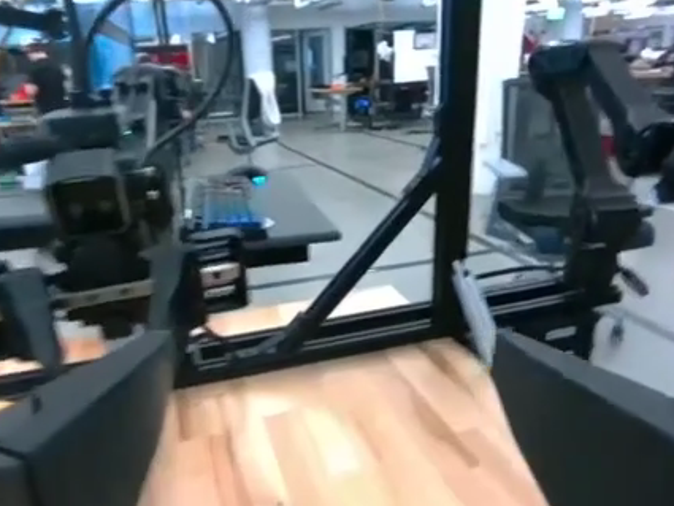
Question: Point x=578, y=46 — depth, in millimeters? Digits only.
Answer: 739

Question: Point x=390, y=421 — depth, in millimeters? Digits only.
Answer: 541

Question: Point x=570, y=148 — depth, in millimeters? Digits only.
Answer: 748

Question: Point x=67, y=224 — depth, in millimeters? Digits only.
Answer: 300

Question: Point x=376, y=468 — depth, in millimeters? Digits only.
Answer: 476

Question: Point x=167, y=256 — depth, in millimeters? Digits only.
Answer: 315

